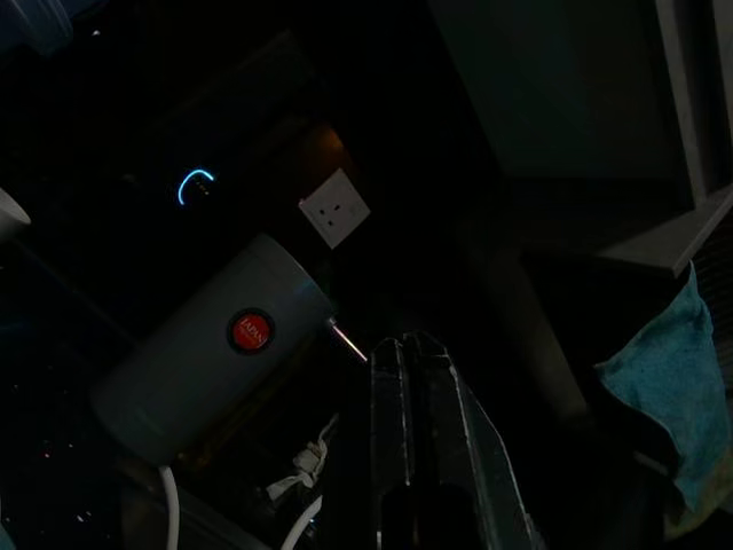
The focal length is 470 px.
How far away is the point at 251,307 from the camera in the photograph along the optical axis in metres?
0.462

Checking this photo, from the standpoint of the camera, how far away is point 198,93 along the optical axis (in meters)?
0.533

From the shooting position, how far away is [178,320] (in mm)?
460

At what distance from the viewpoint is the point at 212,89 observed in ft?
1.769

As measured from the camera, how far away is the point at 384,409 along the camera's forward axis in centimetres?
7.7

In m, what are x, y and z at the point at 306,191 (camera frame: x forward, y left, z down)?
(0.624, 0.084, -0.112)

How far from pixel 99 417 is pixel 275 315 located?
0.607ft

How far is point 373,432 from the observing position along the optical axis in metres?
0.073

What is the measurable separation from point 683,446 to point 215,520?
1.633 ft

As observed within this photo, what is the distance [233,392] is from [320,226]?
0.859 feet

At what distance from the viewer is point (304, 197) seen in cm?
62.3

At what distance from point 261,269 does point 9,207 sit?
0.223 m

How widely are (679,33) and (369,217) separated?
16.63 inches

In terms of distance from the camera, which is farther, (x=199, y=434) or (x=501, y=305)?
(x=501, y=305)

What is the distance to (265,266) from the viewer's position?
1.568ft

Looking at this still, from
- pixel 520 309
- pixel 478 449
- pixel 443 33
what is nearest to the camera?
pixel 478 449

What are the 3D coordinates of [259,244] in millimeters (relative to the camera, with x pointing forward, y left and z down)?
(491, 116, -33)

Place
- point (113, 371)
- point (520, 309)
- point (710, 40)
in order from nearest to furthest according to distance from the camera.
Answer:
1. point (710, 40)
2. point (113, 371)
3. point (520, 309)

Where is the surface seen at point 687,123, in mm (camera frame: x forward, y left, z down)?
(386, -268, -128)

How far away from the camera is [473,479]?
0.065m

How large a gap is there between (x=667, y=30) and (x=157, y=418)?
53.7 centimetres

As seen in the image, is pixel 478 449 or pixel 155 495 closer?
pixel 478 449

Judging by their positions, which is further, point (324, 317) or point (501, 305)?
point (501, 305)
